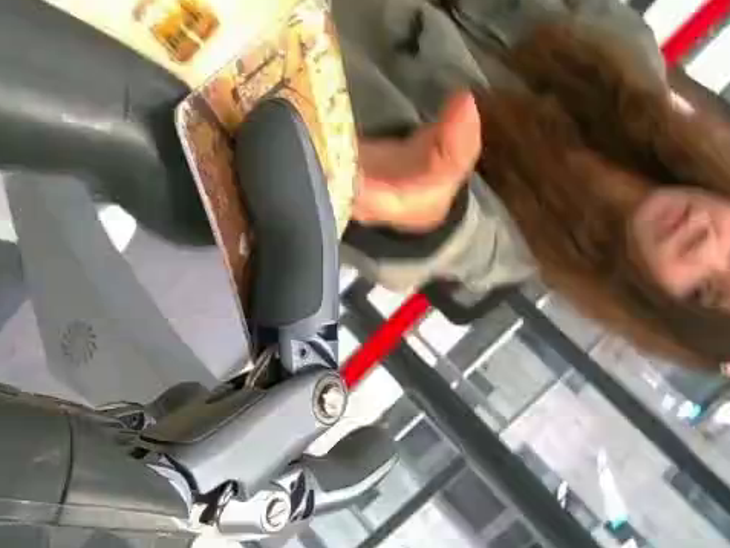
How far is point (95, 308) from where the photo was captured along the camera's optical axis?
133.0 centimetres

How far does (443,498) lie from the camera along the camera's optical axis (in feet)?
11.645

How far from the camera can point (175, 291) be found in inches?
102.02

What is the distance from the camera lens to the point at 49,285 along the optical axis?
136.8 centimetres

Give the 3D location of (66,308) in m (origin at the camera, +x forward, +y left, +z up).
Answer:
(1.347, 0.638, -0.074)

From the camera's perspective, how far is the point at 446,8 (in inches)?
35.86

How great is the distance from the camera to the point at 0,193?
149.6cm

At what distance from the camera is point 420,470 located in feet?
11.844

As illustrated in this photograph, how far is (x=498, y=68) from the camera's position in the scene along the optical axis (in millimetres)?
882

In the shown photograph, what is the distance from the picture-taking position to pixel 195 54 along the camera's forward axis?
626 millimetres

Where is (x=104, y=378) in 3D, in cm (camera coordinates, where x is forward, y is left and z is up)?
(129.9, 53.2, -21.5)
